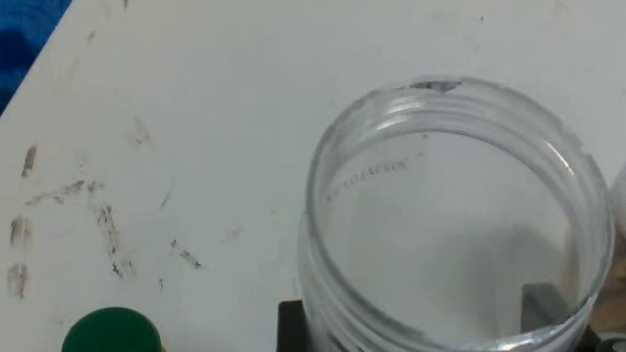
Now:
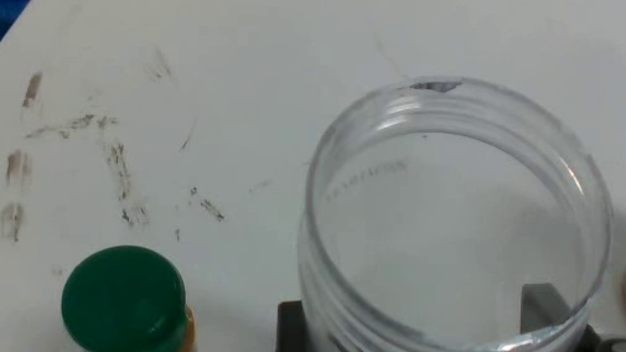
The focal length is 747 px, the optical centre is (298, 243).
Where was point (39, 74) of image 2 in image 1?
[34, 147]
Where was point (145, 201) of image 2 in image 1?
[132, 255]
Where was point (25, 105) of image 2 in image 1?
[24, 176]
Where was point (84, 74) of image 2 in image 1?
[74, 145]
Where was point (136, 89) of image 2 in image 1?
[121, 155]
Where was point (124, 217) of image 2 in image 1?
[114, 270]
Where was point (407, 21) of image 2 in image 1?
[357, 80]
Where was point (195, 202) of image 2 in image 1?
[175, 253]
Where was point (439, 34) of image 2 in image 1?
[385, 89]
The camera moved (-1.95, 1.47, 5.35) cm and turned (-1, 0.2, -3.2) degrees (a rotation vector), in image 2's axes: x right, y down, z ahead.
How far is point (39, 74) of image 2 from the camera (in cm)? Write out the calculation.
In image 1: (34, 147)
Lens distortion: small
Corrected for the turn = (34, 147) rotated by (1, -0.2, 3.2) degrees = (37, 119)
Disparity in y = 119 − 74 = 45 px
Pixels from centre = 119 − 243 = -124 px
Depth = (focal length × move down − pixels from centre × move ahead) ÷ disparity = (747 × 1.47 − (-124) × 5.35) ÷ 45 = (1098.09 − (-663.4)) ÷ 45 = 1761.49 ÷ 45 = 39.1 cm
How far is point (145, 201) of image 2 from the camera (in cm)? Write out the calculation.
In image 1: (132, 255)
Lens distortion: small
Corrected for the turn = (132, 255) rotated by (1, -0.2, 3.2) degrees = (129, 233)
Disparity in y = 233 − 201 = 32 px
Pixels from centre = 233 − 243 = -10 px
Depth = (focal length × move down − pixels from centre × move ahead) ÷ disparity = (747 × 1.47 − (-10) × 5.35) ÷ 32 = (1098.09 − (-53.5)) ÷ 32 = 1151.59 ÷ 32 = 36.0 cm
